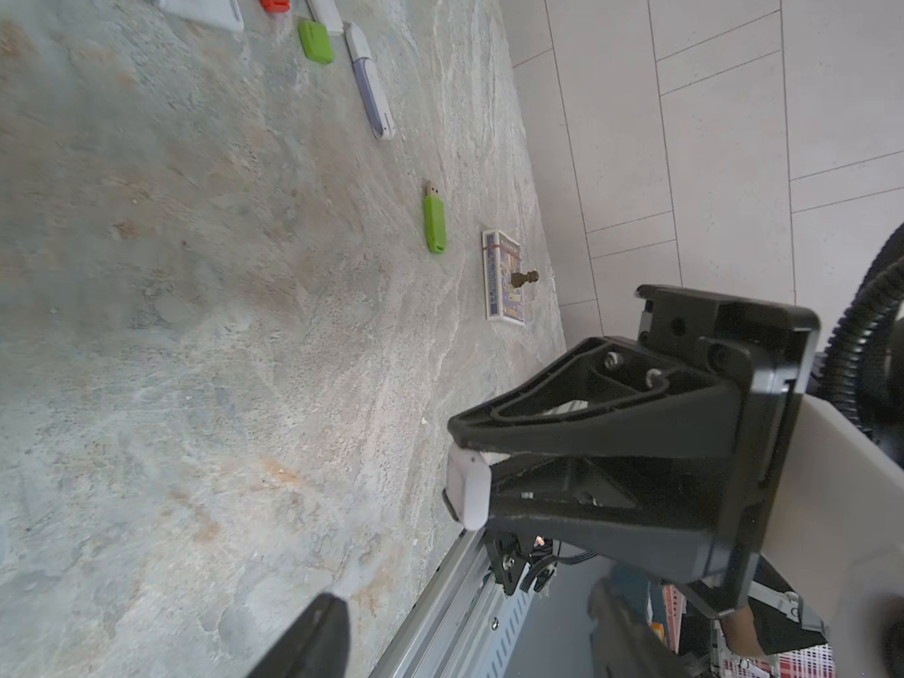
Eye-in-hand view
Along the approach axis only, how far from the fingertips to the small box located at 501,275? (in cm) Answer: Roughly 36.7 centimetres.
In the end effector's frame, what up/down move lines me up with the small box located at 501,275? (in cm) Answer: Move the gripper 3.9 centimetres down.
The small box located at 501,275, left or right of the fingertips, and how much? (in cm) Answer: Should be 3.0 centimetres right.
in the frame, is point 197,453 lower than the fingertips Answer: No.
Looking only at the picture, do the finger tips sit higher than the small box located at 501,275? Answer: No.
